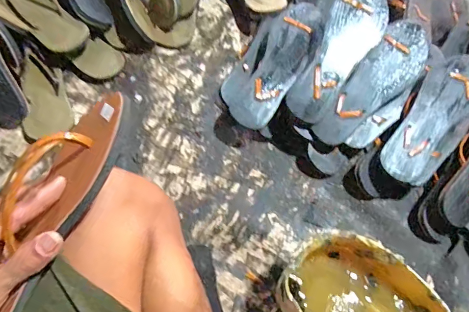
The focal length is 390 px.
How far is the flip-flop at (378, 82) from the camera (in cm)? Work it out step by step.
Endpoints: (423, 27), (329, 145)
True size ~ 24.4 cm
Size in pixels = sqrt((423 - 329)**2 + (145 - 27)**2) = 151 px
Depth = focal length * true size / size in pixels = 390 * 24.4 / 151 = 63.0 cm
